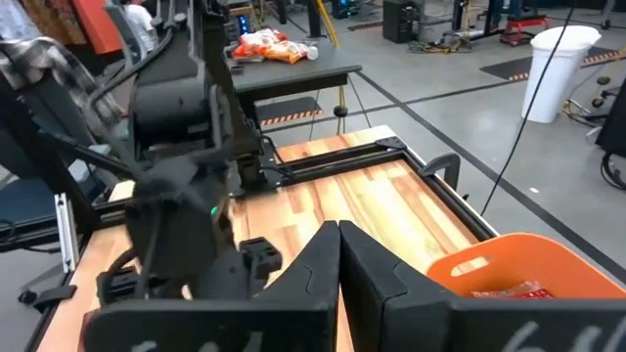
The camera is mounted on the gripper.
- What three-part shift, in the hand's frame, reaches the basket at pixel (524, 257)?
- 0.262 metres right; 0.180 metres down; 0.243 metres forward
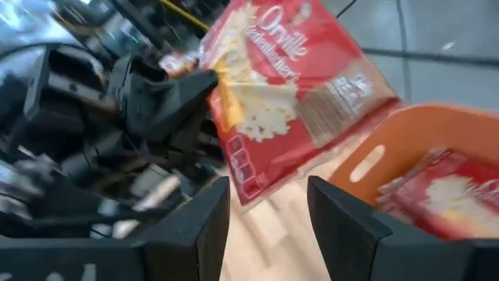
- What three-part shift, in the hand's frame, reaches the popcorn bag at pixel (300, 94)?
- 0.019 metres right; 0.031 metres up; 0.044 metres forward
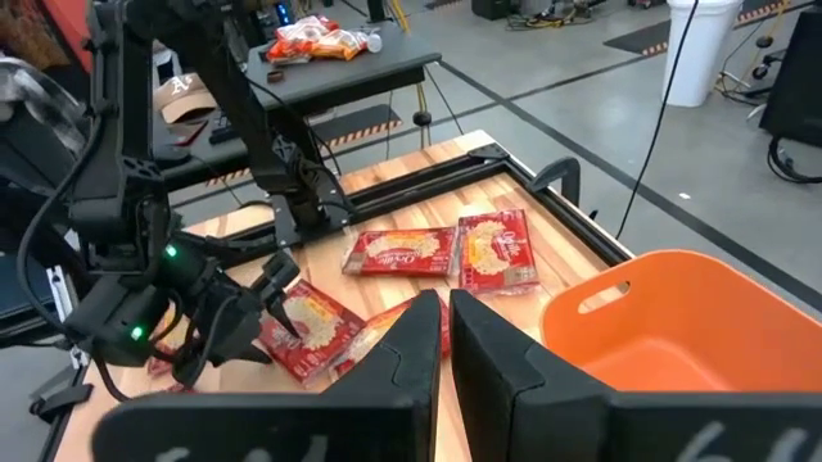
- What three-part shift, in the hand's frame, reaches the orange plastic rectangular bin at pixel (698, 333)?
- 0.277 metres right; 0.180 metres down; 0.252 metres forward
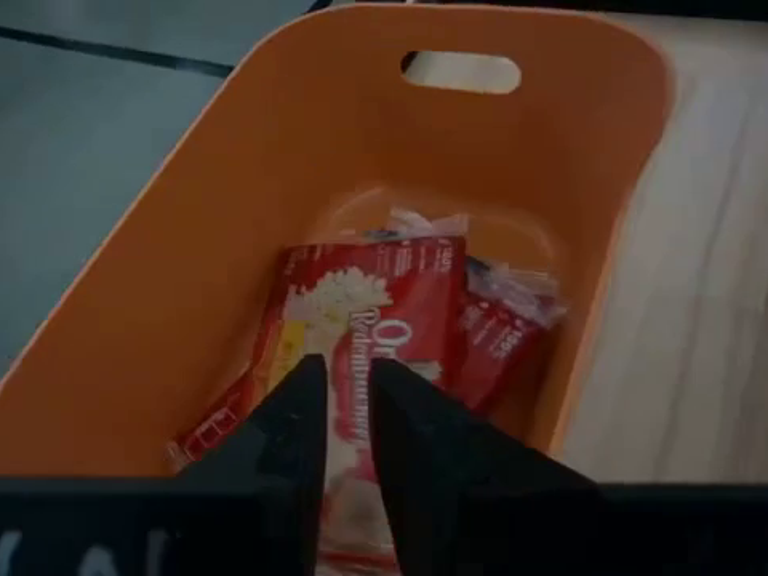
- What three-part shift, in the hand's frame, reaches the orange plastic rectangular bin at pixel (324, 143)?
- 0.001 metres left; 0.034 metres up; 0.223 metres forward
